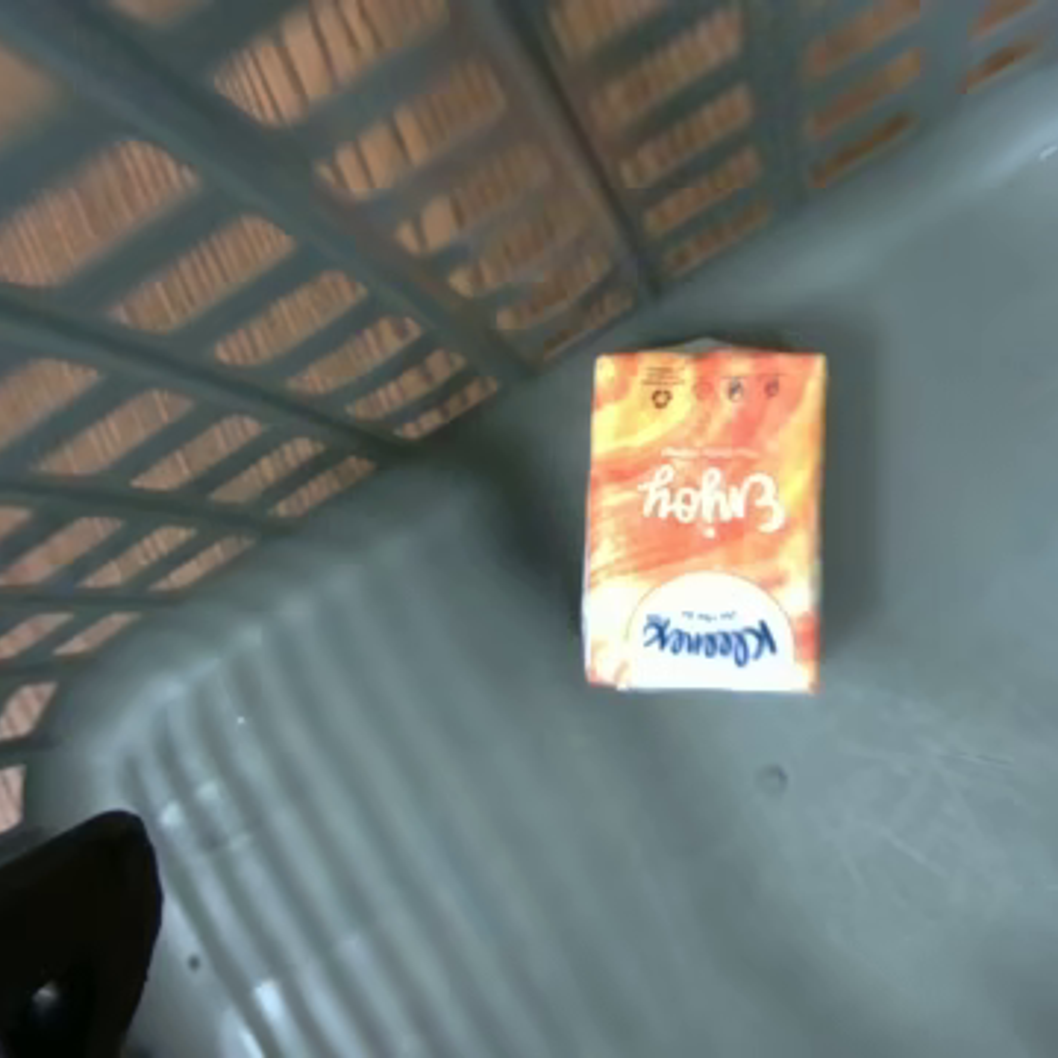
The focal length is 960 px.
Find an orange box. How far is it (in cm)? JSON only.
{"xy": [706, 415], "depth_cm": 20.9}
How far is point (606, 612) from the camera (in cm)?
20.8
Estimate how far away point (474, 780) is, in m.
0.246
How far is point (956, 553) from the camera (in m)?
0.229
